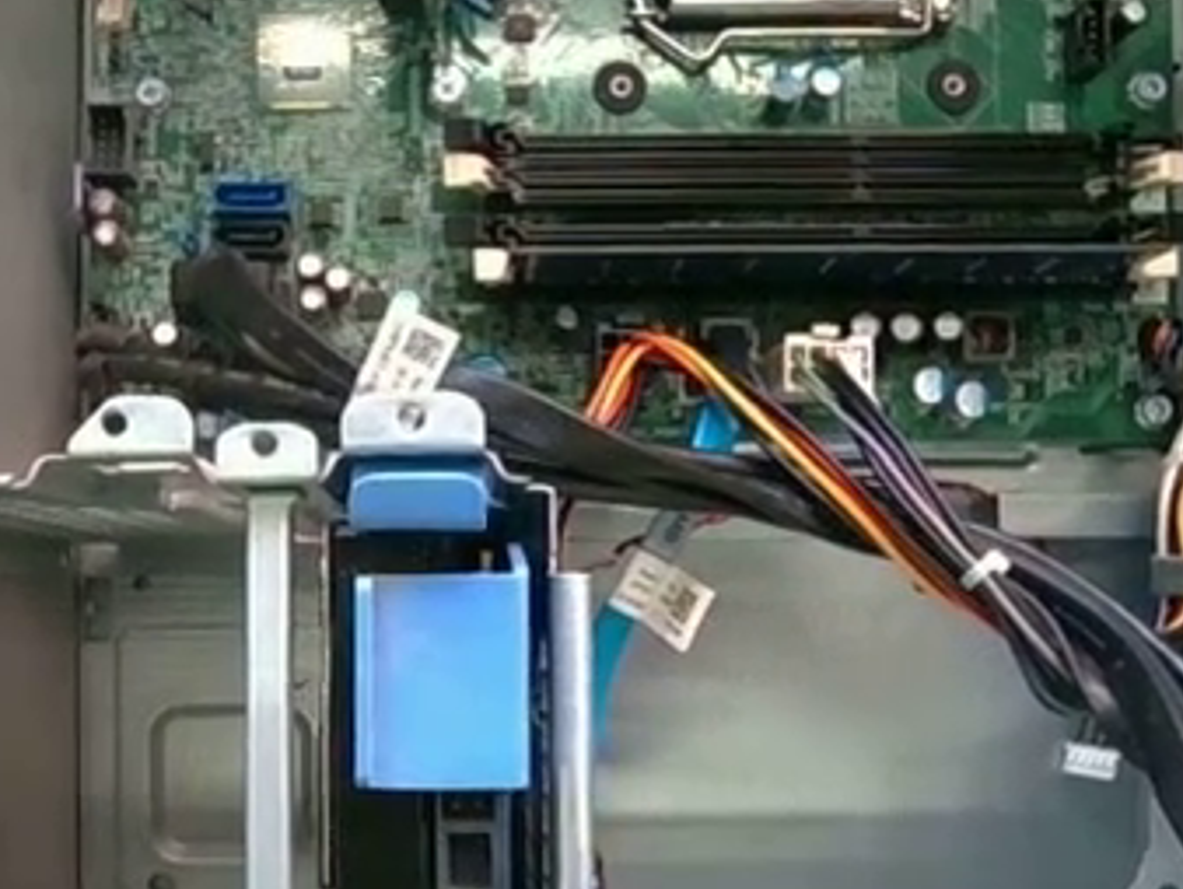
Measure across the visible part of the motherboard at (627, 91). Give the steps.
Real span: about 24.2 cm
Edges: (89, 91), (1170, 91)
Apparent span = 1170 - 89 = 1081 px
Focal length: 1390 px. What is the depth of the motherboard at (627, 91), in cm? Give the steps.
Distance from the camera = focal length * real span / apparent span = 1390 * 24.2 / 1081 = 31.1 cm
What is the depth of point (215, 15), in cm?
30.8
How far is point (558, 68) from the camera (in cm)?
30.9
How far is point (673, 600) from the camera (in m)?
0.271
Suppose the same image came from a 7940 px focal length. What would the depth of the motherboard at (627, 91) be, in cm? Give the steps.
Distance from the camera = focal length * real span / apparent span = 7940 * 24.2 / 1081 = 177.8 cm
